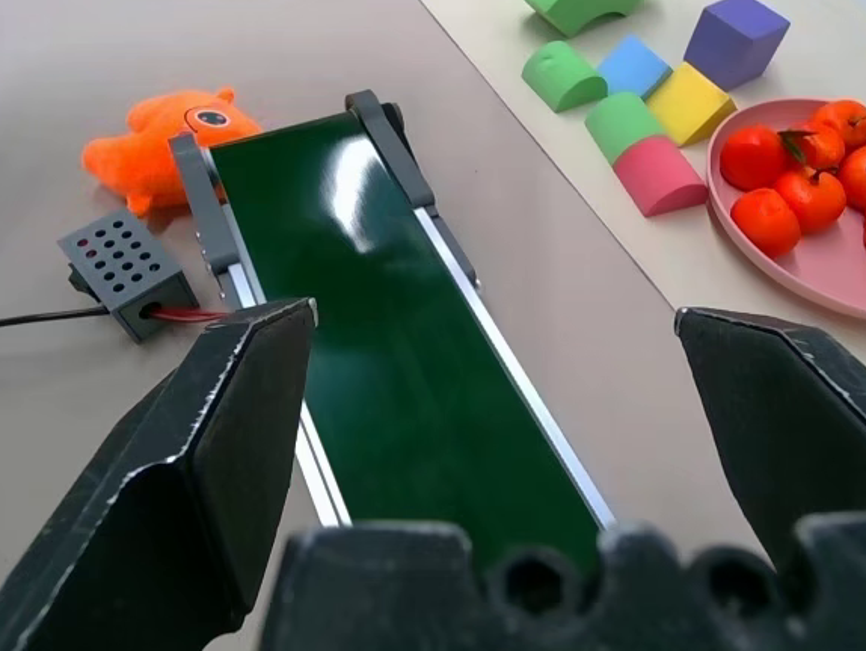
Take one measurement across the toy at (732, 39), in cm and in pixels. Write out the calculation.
Real span ≈ 6.4 cm
Opposite edges: (699, 19), (768, 62)
Span in the image = sqrt((768 - 699)^2 + (62 - 19)^2) = 81 px
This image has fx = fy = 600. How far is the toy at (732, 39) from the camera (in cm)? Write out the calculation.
Depth = focal length * real span / span in the image = 600 * 6.4 / 81 = 47.4 cm
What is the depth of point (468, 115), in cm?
43.5
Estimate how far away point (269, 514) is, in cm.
7.8
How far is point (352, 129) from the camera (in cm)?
32.1
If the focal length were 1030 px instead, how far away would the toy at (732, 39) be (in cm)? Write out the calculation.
Depth = focal length * real span / span in the image = 1030 * 6.4 / 81 = 81.4 cm
